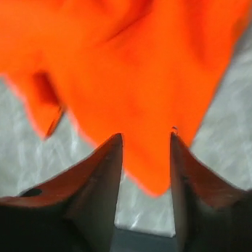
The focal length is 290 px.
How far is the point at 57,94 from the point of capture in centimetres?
28.2

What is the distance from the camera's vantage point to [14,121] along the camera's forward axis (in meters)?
0.351

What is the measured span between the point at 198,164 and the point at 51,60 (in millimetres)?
183

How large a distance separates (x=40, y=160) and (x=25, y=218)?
333 mm

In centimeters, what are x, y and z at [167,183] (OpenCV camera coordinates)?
(4.0, 5.5, 27.8)

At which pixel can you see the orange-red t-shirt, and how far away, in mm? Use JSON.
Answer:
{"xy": [114, 42], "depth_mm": 211}

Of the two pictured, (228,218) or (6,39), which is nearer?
(228,218)

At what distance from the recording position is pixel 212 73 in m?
0.198

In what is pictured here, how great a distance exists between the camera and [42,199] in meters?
0.072

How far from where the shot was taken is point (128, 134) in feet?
0.861

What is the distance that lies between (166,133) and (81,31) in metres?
0.109

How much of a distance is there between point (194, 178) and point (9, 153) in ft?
1.152

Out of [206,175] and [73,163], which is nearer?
[206,175]

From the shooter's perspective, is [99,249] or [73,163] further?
[73,163]

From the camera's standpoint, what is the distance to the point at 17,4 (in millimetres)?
220

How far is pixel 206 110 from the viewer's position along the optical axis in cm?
22.2

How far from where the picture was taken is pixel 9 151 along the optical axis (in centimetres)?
39.1

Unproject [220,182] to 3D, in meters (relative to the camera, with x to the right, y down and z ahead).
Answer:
(0.028, 0.017, 0.085)
